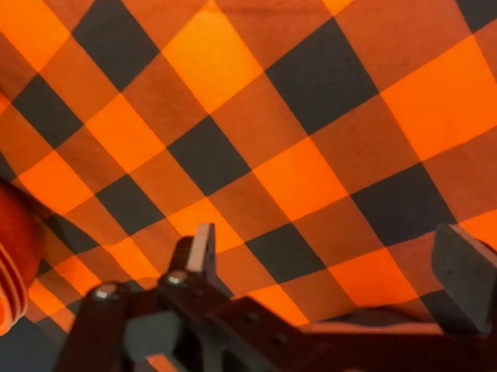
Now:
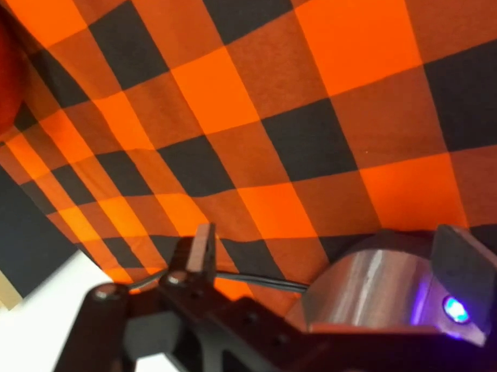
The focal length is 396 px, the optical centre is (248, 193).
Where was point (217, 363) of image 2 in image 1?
on the gripper
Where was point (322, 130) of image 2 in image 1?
[292, 244]
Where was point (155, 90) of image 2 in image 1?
[156, 232]
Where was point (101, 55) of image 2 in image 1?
[107, 213]
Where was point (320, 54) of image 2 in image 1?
[278, 196]
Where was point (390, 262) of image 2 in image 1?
hidden
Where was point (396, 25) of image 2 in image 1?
[324, 174]
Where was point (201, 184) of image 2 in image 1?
hidden
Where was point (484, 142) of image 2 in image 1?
[406, 238]
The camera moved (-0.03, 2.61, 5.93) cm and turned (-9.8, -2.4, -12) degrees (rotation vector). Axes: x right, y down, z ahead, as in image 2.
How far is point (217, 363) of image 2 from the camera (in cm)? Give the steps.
Same point in image 1: it moves with the camera, so can't triangulate
Estimated depth ≈ 9.6 cm
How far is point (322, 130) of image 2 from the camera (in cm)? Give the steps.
Same point in image 1: (292, 244)
Lens distortion: small
With the camera's turn undone = (292, 244) rotated by (9.8, 2.4, 12) degrees = (304, 186)
Parallax in y = 186 - 130 = 56 px
Pixels from centre = 186 - 193 = -7 px
Depth = (focal length * move down - pixels from centre * move ahead) / parallax = (396 * 2.61 - (-7) * 5.93) / 56 = (1033.56 - (-41.51)) / 56 = 1075.07 / 56 = 19.2 cm
